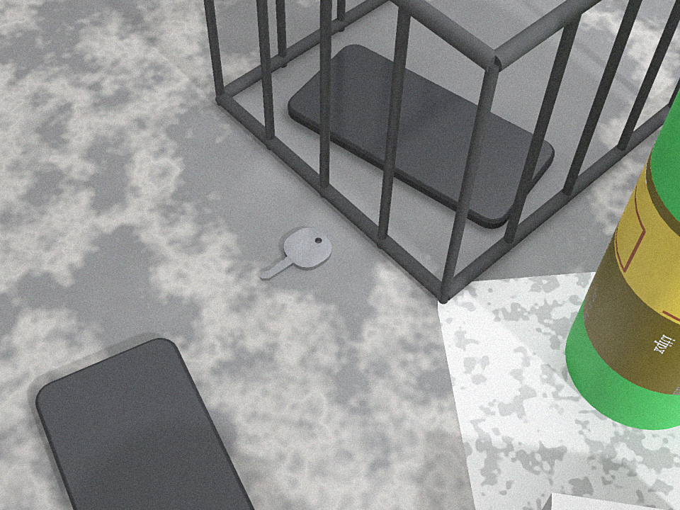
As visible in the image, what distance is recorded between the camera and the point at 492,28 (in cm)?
61.9

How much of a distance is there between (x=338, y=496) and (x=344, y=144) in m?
0.213

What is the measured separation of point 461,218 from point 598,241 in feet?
0.415

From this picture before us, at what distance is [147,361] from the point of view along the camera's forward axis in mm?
466

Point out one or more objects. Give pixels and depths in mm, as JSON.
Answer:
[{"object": "phone", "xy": [421, 134], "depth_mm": 554}]

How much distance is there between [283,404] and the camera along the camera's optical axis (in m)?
0.464

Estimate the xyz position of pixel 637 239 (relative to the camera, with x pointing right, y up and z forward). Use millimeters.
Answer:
(120, 6, 375)

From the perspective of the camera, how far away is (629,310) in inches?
15.69

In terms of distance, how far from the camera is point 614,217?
533mm

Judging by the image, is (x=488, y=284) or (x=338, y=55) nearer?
(x=488, y=284)

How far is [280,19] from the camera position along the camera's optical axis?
561 millimetres

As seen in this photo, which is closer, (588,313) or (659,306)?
(659,306)

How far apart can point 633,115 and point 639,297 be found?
172mm

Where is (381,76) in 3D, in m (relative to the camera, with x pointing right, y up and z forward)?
(0.026, 0.111, 0.580)

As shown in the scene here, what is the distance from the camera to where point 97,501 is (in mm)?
426

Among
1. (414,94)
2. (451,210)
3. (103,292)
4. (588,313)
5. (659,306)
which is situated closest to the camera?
(659,306)

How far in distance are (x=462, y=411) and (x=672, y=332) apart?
118mm

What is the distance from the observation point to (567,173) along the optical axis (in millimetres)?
550
